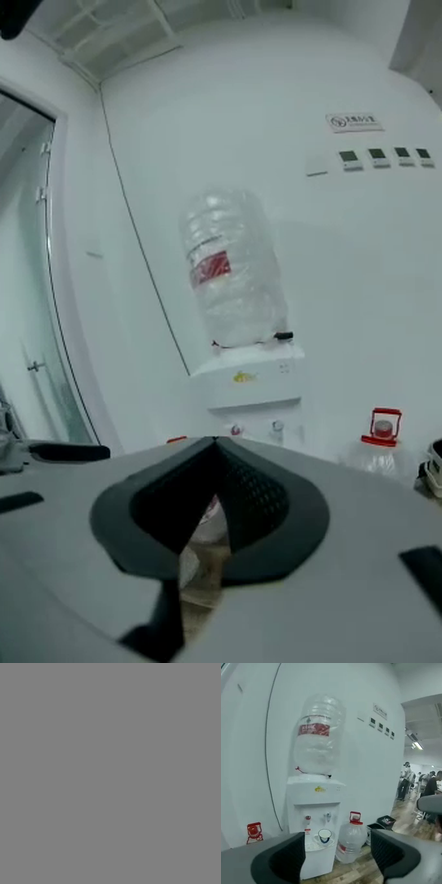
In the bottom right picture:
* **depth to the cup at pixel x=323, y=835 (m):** 0.435
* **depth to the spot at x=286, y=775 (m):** 0.584
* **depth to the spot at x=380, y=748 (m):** 0.933
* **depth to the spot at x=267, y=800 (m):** 0.544
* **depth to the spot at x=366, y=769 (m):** 0.877
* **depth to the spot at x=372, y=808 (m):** 1.001
